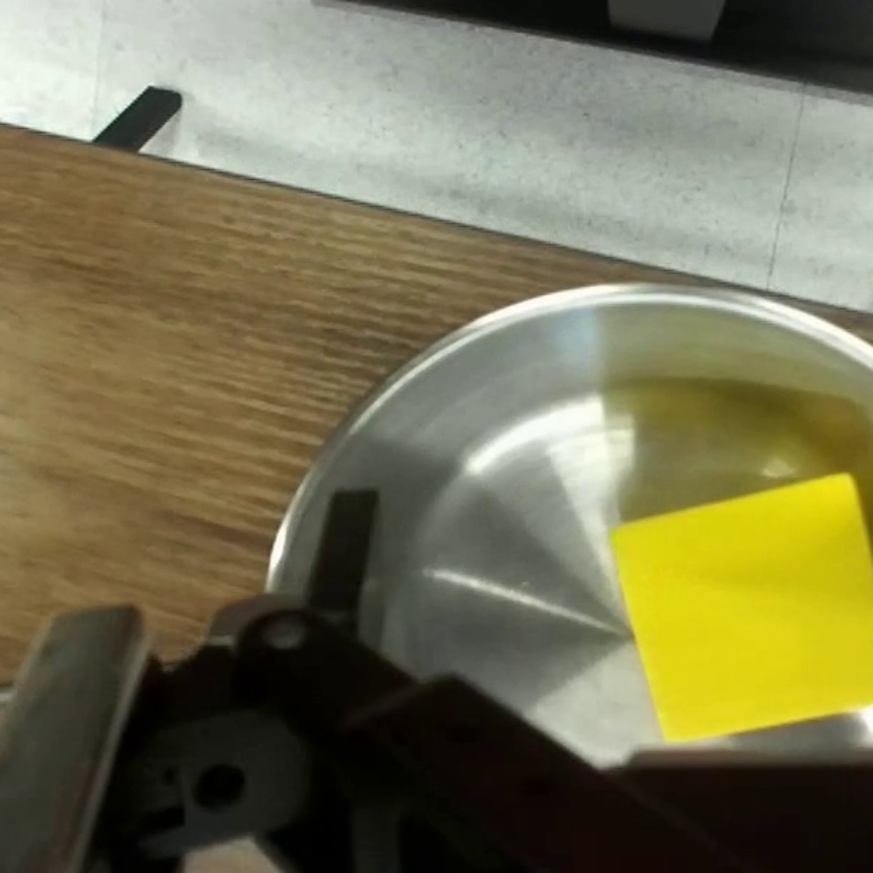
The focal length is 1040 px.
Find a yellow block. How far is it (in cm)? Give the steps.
Pixel: (760, 609)
Edges: (731, 499), (784, 724)
Span in the image = √((784 - 731)² + (724 - 499)²) = 231 px
Physical span ≈ 3.9 cm
Depth = focal length × physical span / span in the image = 1040 × 3.9 / 231 = 17.6 cm
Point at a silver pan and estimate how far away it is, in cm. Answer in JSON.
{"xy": [469, 490], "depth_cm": 20.0}
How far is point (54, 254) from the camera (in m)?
0.214
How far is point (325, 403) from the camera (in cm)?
20.9
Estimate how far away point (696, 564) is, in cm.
17.5
